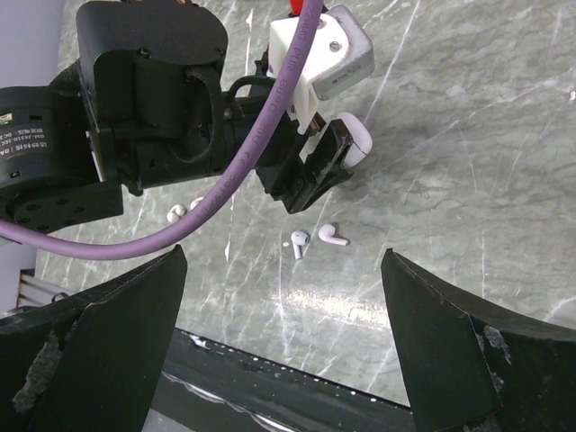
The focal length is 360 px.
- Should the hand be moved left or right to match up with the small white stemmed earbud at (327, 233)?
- right
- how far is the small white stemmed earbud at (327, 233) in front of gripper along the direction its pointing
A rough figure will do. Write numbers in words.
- fourteen centimetres
